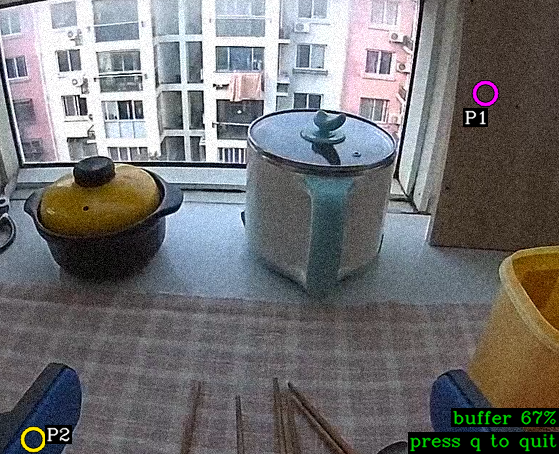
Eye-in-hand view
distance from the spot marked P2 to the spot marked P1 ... 22 inches
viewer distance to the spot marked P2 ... 3 inches
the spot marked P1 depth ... 19 inches
